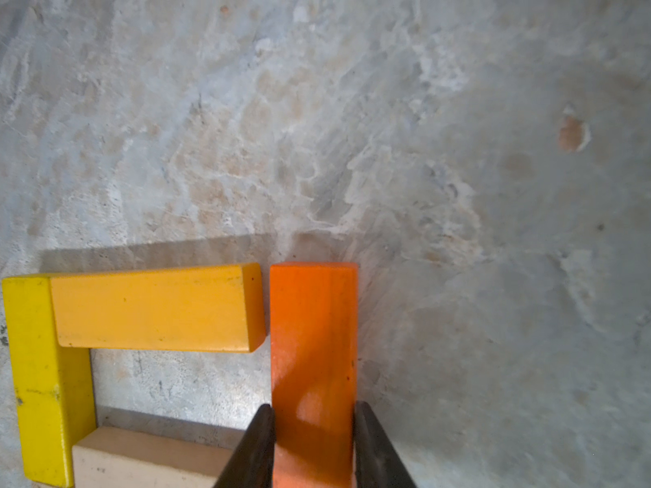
My fingers reach the tan block seen at (120, 458) once I move 82 millimeters to the left, 36 millimeters down and 6 millimeters forward.
Measured from the fingertips, the yellow block seen at (52, 370) is 119 millimeters away.
